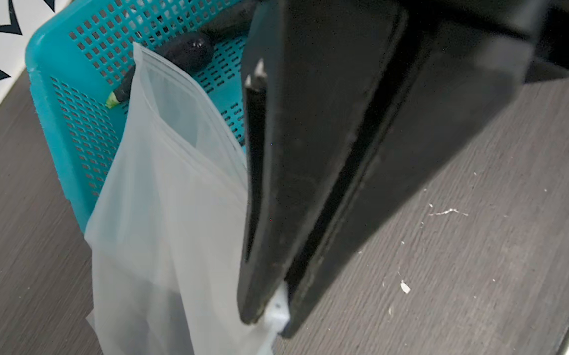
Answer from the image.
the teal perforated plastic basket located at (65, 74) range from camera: 0.362 m
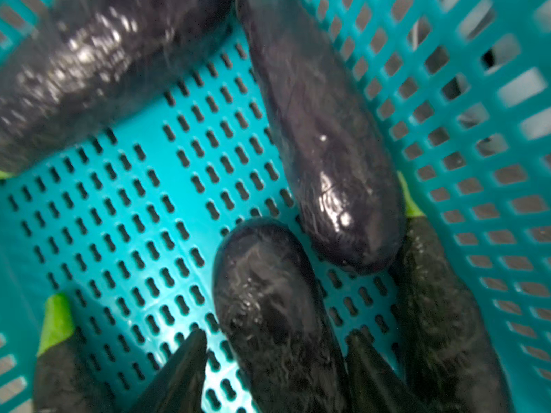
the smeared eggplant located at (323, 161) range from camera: 0.082 m
